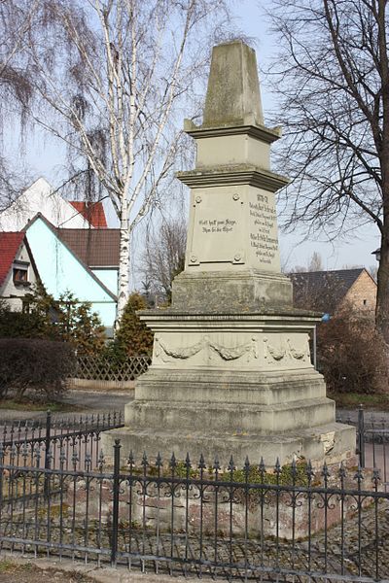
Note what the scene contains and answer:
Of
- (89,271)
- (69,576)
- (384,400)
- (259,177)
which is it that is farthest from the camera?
(89,271)

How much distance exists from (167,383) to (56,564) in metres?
2.45

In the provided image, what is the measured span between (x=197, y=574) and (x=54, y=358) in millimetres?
12569

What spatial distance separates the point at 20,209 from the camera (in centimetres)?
1778

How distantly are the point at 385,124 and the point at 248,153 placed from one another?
13.8 metres

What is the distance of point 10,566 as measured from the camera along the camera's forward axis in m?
6.00

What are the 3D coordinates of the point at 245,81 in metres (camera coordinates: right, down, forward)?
(0.56, -2.31, 8.69)

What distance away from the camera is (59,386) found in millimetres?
18344

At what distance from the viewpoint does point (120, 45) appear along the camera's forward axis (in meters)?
22.3

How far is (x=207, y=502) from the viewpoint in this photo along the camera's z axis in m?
7.05

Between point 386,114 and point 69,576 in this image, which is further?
point 386,114

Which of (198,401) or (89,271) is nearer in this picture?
(198,401)

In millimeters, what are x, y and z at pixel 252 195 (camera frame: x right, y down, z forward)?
(614, -1017, 8414)

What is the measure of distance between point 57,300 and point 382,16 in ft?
40.4

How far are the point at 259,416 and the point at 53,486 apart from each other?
9.61ft

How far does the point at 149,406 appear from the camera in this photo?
798cm

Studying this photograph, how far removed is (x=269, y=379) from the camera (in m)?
7.71

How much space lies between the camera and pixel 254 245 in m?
8.34

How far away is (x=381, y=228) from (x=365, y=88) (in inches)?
151

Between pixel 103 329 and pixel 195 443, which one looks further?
pixel 103 329

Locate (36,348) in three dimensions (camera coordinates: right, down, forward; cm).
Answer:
(-356, 128, 1786)

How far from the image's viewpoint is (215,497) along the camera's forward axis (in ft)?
20.9

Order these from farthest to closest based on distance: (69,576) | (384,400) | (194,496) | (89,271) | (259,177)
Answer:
(89,271) → (384,400) → (259,177) → (194,496) → (69,576)
